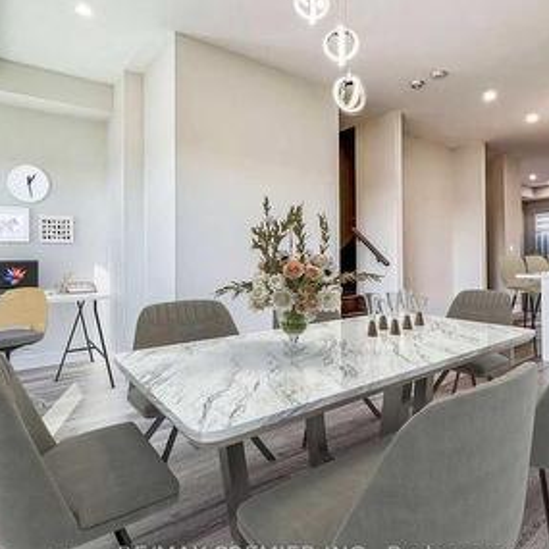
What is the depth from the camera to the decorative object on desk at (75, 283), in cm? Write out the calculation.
Opposite edges: (59, 282), (96, 291)
Real span across the line of sight ≈ 38.6 cm
Span in pixels = sqrt((96 - 59)^2 + (291 - 282)^2) = 38 px
Focal length ≈ 390 px
Distance from the camera = focal length * real span / span in pixels = 390 * 38.6 / 38 = 396.2 cm
